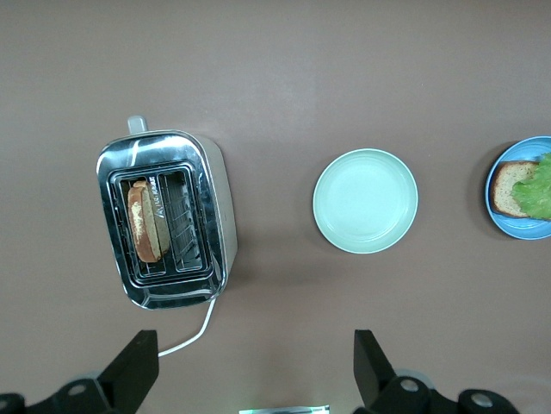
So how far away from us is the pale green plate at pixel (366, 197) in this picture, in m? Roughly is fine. About 0.64 m from the camera.
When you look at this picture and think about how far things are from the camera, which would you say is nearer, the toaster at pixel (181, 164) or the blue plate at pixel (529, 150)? That's the toaster.
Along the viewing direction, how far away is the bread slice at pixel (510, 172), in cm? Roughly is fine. Approximately 62 cm.
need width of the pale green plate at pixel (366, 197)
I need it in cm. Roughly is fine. Somewhere near 20 cm.
